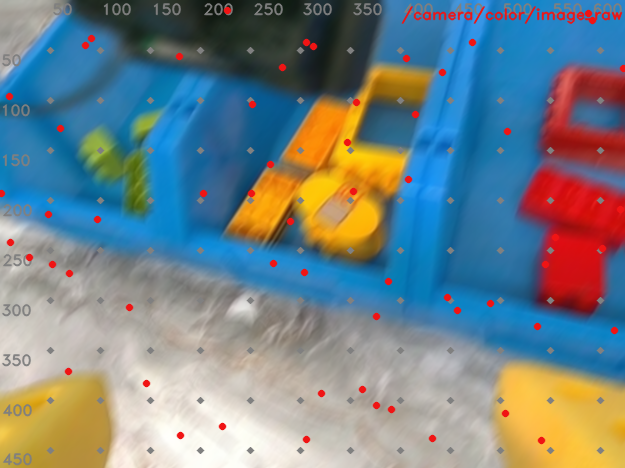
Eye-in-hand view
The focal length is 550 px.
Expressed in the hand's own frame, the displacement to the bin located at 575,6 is 18.6 cm to the right, 2.7 cm up and 31.0 cm forward.
